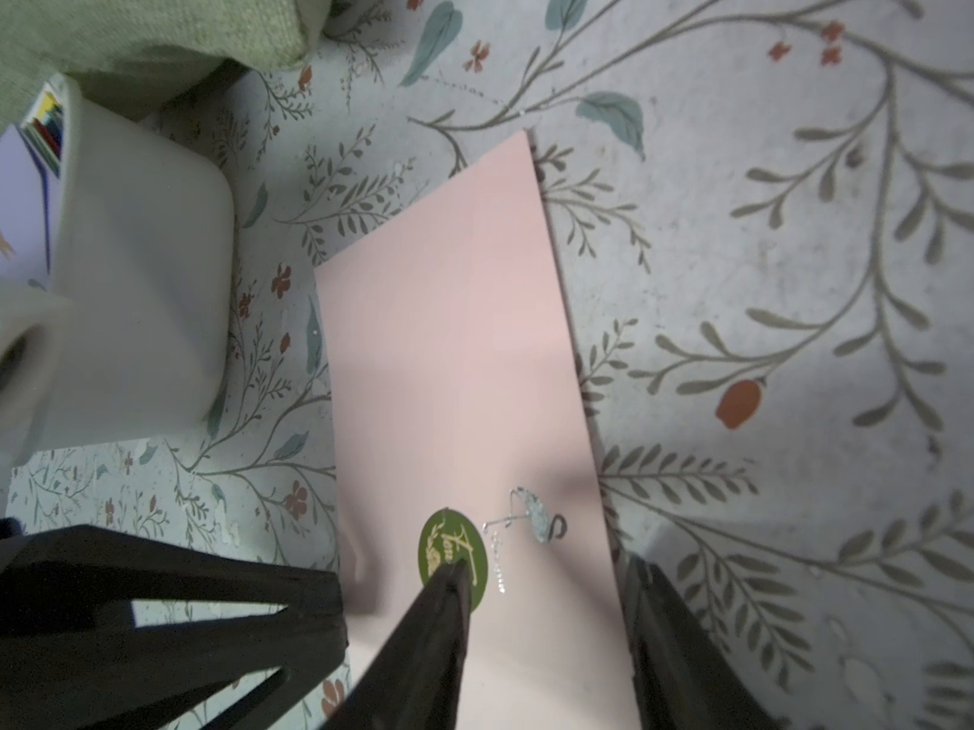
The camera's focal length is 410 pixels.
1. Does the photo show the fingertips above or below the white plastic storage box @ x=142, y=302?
The fingertips appear below the white plastic storage box @ x=142, y=302 in the photo.
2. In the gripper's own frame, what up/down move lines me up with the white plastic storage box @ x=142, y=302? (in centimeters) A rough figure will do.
The up/down offset of the white plastic storage box @ x=142, y=302 from the tool axis, in the tool frame, is 3 cm up.
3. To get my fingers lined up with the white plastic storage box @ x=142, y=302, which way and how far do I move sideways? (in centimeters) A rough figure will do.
To be in line with the white plastic storage box @ x=142, y=302, the fingertips should slide 17 cm left.
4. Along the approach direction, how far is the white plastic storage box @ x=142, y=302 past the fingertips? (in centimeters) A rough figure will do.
Counting only the direction the gripper points, the white plastic storage box @ x=142, y=302 is ahead of the jaw tips by 10 cm.
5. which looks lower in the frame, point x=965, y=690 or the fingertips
Point x=965, y=690 is lower in the frame.
